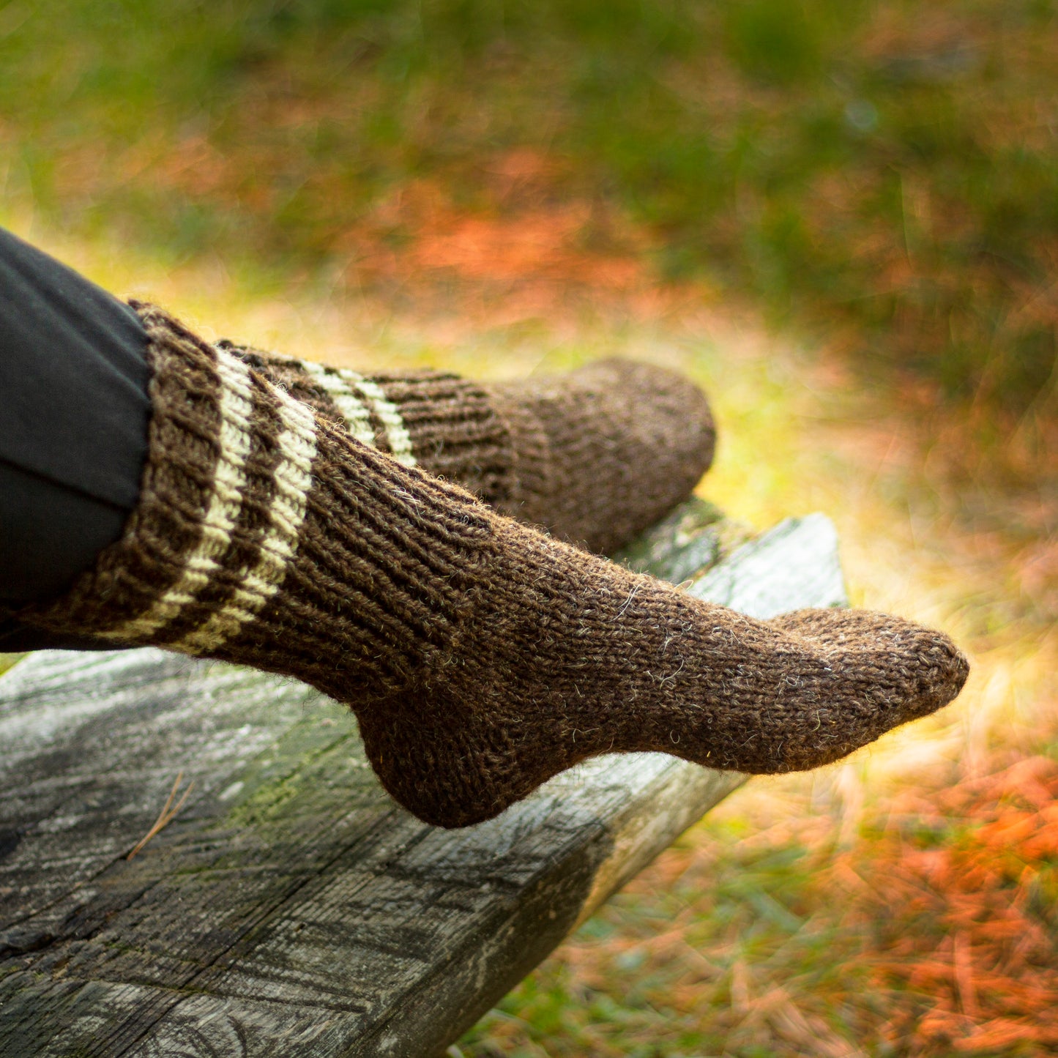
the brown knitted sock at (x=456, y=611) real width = 13.0cm
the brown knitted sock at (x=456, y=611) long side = 35.5cm
